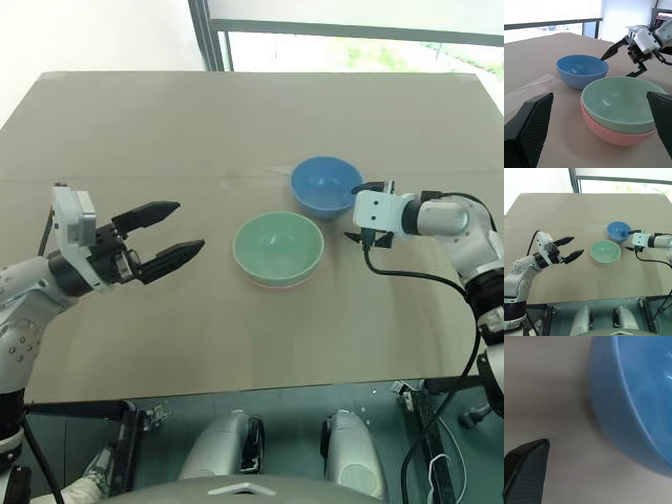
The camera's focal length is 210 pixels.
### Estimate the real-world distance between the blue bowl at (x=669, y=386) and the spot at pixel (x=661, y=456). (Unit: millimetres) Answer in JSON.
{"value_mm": 121}

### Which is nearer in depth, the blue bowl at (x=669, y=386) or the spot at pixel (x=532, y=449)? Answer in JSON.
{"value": "spot at pixel (x=532, y=449)"}

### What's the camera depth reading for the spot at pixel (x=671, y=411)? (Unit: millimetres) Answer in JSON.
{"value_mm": 197}

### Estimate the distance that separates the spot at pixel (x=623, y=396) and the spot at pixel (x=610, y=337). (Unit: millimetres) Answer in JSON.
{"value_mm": 27}

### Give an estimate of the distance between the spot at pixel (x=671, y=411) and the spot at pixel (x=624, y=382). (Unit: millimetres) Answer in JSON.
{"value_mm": 124}

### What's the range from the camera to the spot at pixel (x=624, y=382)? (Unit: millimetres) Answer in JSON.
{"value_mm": 91}

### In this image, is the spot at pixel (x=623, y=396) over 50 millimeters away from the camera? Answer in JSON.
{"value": true}

